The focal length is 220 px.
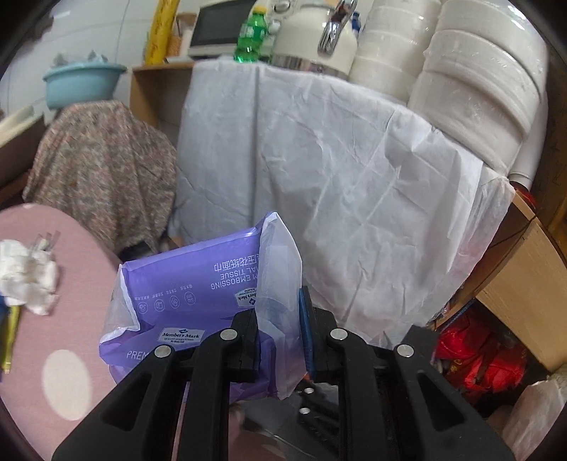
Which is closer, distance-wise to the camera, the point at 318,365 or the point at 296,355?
the point at 318,365

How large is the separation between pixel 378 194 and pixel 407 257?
10.5 centimetres

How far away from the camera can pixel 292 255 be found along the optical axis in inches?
4.66

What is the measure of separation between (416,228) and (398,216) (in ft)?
0.107

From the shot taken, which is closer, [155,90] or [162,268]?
[162,268]

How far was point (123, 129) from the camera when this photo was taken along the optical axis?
1.543 ft

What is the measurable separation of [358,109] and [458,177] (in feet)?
0.576

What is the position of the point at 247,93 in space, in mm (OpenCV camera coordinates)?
(-75, -289, 360)

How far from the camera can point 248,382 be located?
0.215 ft

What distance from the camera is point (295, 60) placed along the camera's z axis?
0.298 m

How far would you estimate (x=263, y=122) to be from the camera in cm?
36.1

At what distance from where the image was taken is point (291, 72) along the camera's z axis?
1.006 ft

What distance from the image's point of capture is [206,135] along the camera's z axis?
0.434 m

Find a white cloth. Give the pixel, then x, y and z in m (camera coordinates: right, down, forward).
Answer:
(336, 177), at (0.078, -0.093, 0.316)

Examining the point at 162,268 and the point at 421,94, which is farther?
the point at 421,94

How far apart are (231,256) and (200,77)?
1.667ft

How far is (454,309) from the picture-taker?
319 millimetres

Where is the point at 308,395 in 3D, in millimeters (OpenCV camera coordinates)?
(22, 148, 165)

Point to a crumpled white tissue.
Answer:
(25, 272)

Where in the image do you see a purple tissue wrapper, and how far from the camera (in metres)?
(197, 287), 0.140 metres
